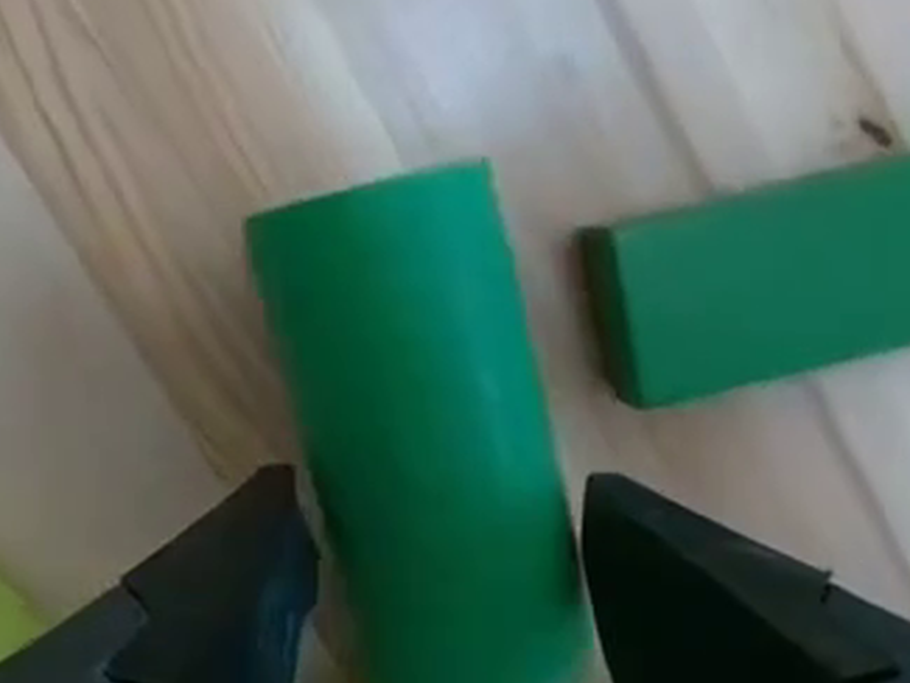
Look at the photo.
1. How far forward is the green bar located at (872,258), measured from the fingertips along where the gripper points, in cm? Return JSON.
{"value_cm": 1.0}
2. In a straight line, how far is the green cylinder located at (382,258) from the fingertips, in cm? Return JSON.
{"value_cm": 3.3}
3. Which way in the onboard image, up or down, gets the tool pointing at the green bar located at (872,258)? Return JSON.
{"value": "up"}
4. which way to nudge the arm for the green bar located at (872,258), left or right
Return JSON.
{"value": "right"}
